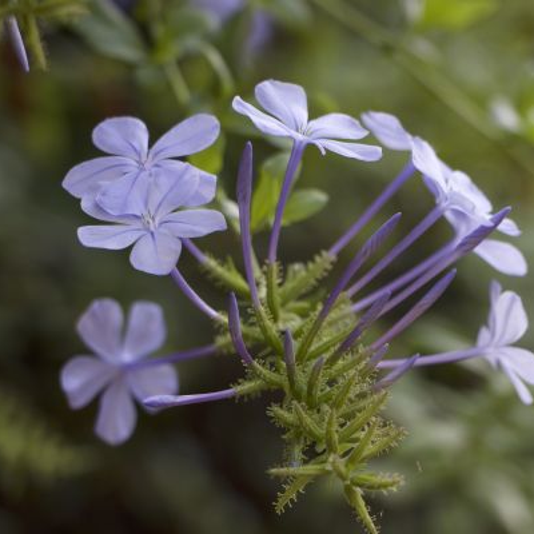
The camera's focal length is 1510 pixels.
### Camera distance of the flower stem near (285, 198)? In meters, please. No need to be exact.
Approximately 0.26 m.

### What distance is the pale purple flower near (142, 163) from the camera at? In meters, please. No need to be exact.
Approximately 0.25 m.

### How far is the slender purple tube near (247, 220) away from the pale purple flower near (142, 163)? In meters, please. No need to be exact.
Approximately 0.02 m.

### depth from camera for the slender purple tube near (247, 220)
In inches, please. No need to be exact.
Approximately 10 in.

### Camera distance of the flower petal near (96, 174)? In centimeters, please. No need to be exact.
Approximately 25 cm.

